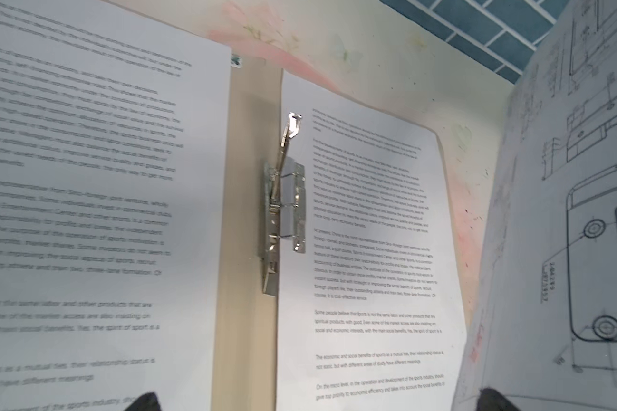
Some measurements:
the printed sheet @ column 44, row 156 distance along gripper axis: 132 millimeters
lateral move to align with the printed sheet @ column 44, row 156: left 165 millimeters
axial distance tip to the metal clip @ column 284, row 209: 172 millimeters
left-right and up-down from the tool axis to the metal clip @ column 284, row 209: left 23 millimeters; down 23 millimeters
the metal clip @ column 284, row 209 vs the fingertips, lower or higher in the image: higher
